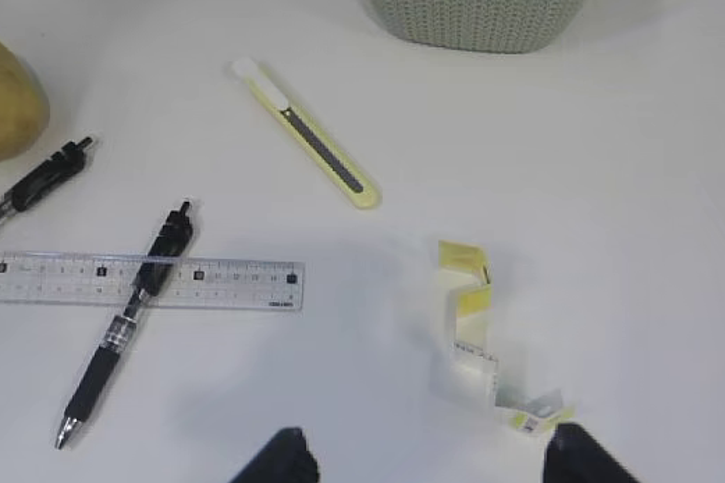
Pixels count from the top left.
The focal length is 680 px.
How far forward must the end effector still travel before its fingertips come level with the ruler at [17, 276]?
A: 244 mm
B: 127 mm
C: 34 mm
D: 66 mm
A
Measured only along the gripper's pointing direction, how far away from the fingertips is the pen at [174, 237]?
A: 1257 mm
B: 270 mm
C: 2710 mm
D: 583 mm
B
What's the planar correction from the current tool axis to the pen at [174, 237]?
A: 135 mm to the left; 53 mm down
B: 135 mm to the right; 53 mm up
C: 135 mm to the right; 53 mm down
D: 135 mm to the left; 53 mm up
A
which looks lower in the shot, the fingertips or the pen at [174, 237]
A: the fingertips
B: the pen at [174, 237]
A
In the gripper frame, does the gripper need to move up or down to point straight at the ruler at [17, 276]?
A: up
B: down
B
